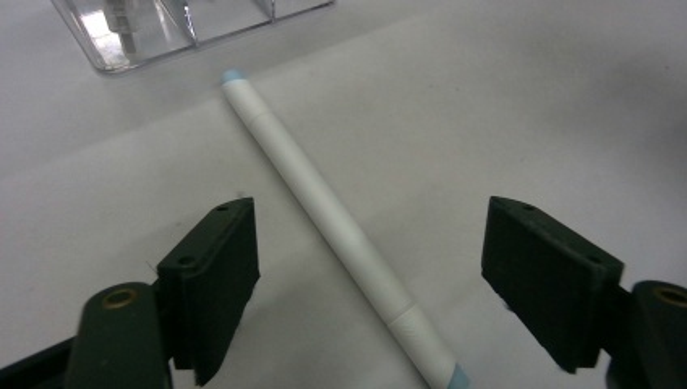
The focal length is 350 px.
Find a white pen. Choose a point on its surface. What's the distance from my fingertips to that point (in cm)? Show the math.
Where the fingertips would meet: pixel (373, 218), depth ≈ 11.4 cm
White pen: pixel (337, 227), depth ≈ 12.6 cm
Forward = object depth − fingertip depth = 12.6 − 11.4 = 1.2 cm
Right of the fingertips ≈ -1.2 cm
Down from the fingertips ≈ 0.4 cm
Distance = √(forward² + right² + down²) = √(1.2² + (-1.2)² + 0.4²) = 1.7 cm
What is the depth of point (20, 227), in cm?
12.0
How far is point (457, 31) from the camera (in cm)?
20.3
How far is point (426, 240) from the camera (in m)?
0.141
